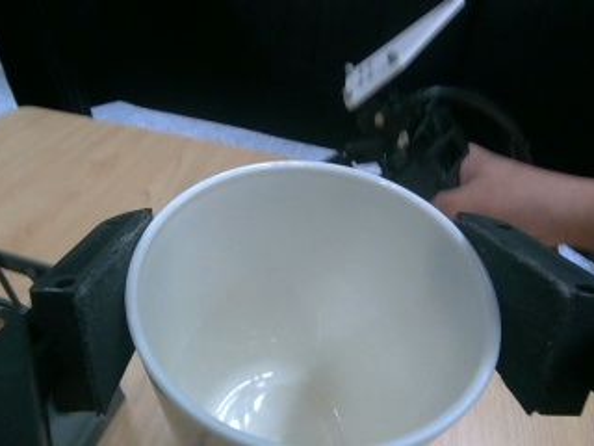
Query: From where this photo was taken, how far away is pixel 312,188? [centimeters]
Result: 11.4
Query: From the camera, how far is pixel 223,294? [centimeters]
Result: 12.1
Query: At which pixel can you see a white cup, and how far away, in centimeters?
Result: 312,298, 13.4 cm
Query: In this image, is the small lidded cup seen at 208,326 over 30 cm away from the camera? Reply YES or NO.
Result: not in this picture
